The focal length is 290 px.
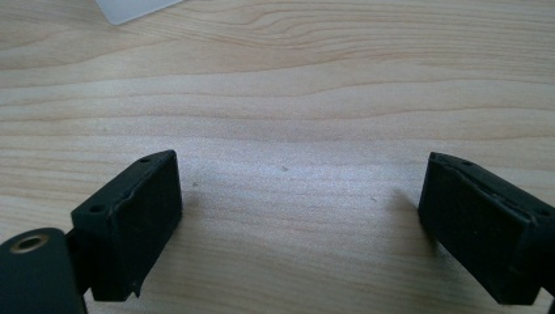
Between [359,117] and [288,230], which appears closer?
[288,230]

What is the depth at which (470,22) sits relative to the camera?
145 mm

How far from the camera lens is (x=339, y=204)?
101mm

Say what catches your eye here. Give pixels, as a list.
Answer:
- box [134,7]

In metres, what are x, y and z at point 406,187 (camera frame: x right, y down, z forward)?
(0.048, 0.011, 0.104)

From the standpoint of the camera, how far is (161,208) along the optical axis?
77 millimetres

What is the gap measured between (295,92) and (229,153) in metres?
0.040

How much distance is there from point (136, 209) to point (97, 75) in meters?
0.092

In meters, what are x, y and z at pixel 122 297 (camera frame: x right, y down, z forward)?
(-0.034, 0.031, 0.063)

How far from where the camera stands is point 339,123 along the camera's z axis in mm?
117

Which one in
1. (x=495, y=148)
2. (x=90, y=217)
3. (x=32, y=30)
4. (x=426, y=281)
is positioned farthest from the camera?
(x=32, y=30)

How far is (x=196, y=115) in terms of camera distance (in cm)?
11.8

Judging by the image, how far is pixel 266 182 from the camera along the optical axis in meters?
0.105

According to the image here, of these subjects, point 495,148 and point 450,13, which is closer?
point 495,148

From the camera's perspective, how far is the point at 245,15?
0.478 ft

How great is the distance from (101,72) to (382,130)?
0.414 feet

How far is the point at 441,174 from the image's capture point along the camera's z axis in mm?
79

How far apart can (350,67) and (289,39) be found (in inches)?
1.28
